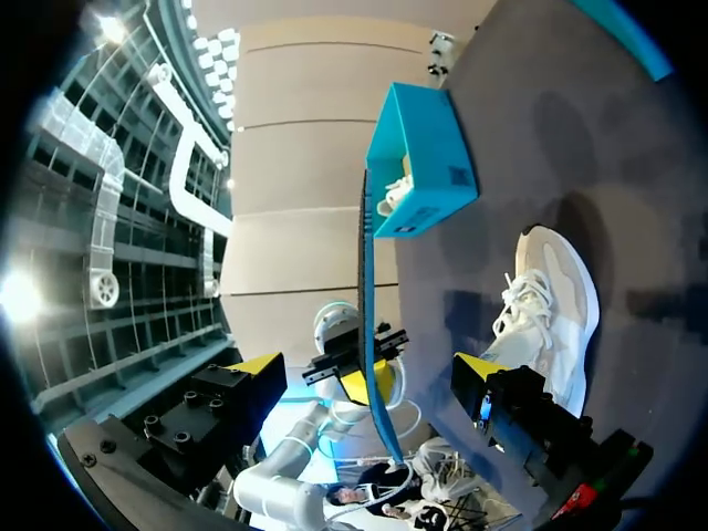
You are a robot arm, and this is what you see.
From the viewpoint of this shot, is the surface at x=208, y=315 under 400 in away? Yes.
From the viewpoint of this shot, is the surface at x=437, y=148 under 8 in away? No.
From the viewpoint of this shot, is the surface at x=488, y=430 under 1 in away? No.
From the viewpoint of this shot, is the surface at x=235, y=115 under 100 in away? Yes.
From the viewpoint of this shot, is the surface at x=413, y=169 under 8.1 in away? No.
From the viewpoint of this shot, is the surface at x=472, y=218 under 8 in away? No.
